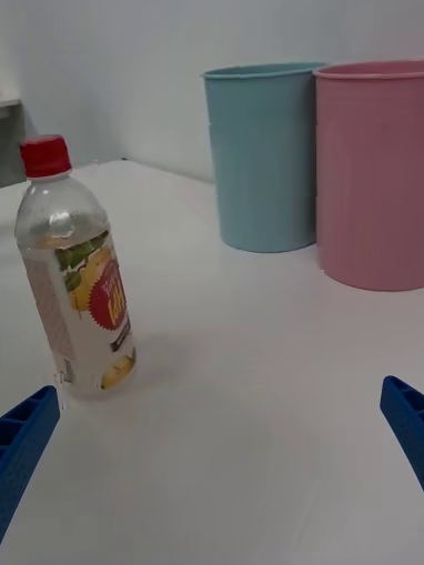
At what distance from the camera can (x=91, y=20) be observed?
101.8 centimetres

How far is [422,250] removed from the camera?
45.4cm

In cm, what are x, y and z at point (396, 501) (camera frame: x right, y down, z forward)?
(11.4, 13.5, 26.9)

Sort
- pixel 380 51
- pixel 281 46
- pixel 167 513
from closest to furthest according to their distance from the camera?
pixel 167 513 → pixel 380 51 → pixel 281 46

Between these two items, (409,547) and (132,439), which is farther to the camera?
(132,439)

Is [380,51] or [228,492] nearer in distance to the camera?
[228,492]

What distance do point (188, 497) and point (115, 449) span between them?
6.9 centimetres

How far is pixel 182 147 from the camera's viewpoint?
91.9 cm

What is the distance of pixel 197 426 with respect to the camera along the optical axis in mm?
334

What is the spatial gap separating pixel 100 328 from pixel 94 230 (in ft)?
0.256

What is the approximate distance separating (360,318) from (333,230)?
0.106 m

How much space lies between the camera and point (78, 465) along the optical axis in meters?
0.312

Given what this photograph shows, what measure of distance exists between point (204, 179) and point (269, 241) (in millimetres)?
367

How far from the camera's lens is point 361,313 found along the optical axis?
44.7 centimetres

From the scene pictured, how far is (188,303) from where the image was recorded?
49.0 centimetres

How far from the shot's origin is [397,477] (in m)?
0.282

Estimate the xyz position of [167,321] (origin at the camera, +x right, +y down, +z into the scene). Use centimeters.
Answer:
(-4.7, 4.1, 46.4)

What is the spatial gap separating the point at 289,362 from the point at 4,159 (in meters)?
2.115

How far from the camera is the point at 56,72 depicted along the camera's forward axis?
4.188ft

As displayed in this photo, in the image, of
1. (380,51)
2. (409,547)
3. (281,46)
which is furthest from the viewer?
(281,46)

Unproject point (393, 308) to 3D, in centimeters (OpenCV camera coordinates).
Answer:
(18.8, 2.6, 45.0)

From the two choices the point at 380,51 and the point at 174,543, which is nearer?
the point at 174,543
